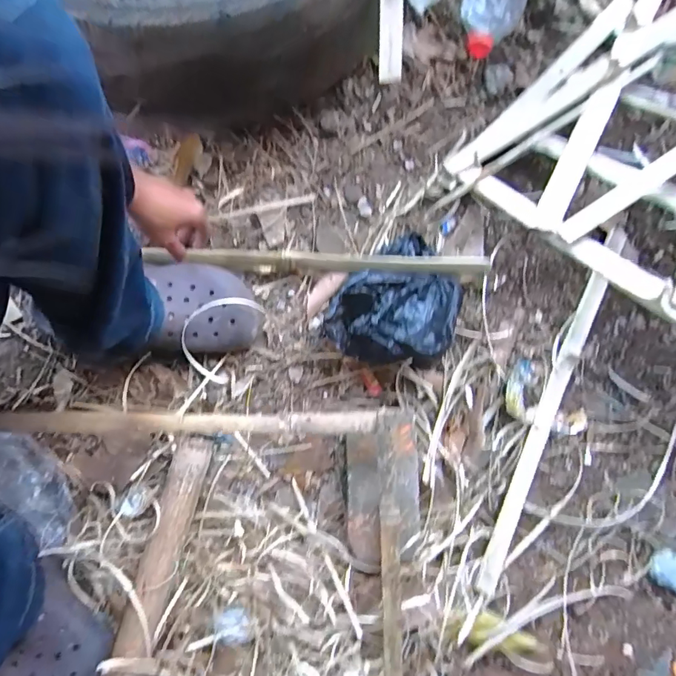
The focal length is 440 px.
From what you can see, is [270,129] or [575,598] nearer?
[575,598]

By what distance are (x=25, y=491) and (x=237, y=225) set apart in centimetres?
42.0

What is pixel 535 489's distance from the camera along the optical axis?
0.56 meters

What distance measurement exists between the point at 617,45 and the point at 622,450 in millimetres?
593

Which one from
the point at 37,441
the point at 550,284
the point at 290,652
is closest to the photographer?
the point at 290,652

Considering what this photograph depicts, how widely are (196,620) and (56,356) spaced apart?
0.38 metres

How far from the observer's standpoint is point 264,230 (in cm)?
61.9

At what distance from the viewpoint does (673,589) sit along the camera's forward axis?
514mm

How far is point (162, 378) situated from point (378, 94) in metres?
0.52

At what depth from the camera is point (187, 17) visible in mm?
430

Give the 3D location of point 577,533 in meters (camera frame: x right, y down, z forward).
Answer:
(0.294, 0.240, 0.537)

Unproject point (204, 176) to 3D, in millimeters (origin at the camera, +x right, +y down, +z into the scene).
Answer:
(-190, -230, 624)

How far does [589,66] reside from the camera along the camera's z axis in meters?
0.63

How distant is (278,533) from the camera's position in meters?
0.53

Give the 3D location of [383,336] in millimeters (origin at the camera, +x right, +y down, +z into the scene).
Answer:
(52, -2, 509)

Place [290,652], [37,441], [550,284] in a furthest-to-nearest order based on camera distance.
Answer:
[550,284]
[37,441]
[290,652]

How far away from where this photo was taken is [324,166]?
63.9 cm

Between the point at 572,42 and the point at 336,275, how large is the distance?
55.7 cm

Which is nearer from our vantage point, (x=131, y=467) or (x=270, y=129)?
(x=131, y=467)

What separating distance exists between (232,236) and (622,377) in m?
0.57

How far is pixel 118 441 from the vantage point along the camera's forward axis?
546 mm

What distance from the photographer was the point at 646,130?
27.34 inches

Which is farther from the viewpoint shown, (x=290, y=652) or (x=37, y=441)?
(x=37, y=441)
